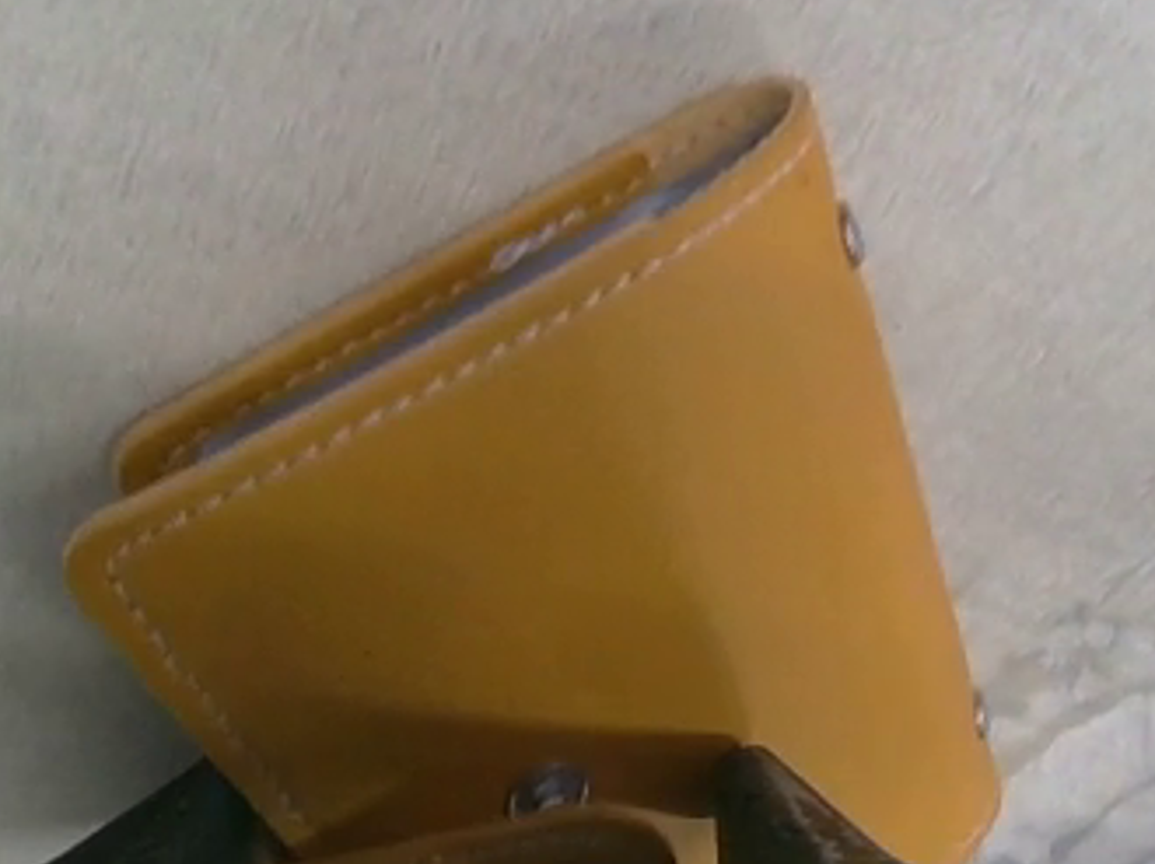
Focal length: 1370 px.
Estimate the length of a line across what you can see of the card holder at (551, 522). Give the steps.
True span ≈ 7.4 cm
Edges: (262, 814), (906, 447)
Span in pixels = √((906 − 262)² + (814 − 447)²) = 741 px
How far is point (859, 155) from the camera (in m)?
0.139
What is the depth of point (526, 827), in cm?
13.1
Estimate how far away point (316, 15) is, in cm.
11.4
